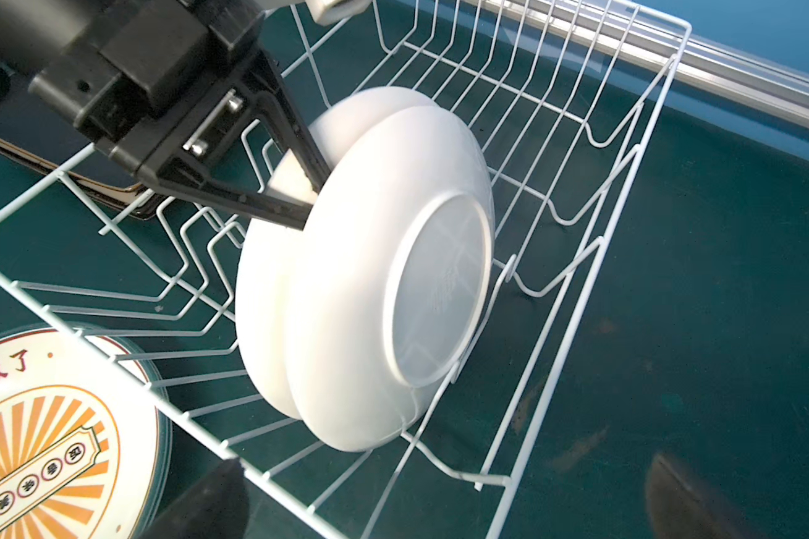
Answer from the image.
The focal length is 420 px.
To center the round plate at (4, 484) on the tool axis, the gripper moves 290 millimetres left and 169 millimetres down.
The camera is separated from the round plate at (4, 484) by 277 millimetres.
